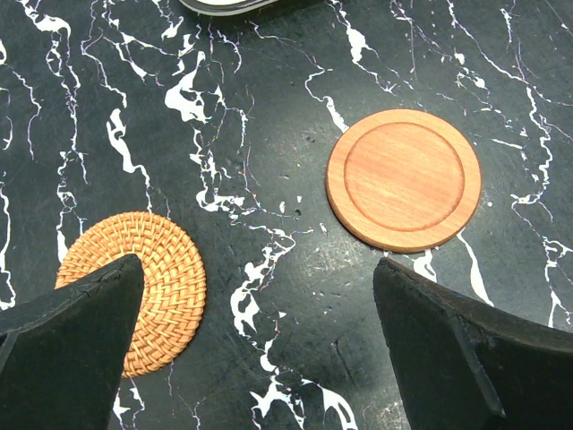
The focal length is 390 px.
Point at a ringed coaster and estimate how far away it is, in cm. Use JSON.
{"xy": [403, 174], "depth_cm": 23.0}
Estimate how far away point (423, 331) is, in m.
0.105
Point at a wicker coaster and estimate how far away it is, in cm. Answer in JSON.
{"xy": [137, 233], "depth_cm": 24.2}
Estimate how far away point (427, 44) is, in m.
0.259
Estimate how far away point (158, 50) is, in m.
0.285
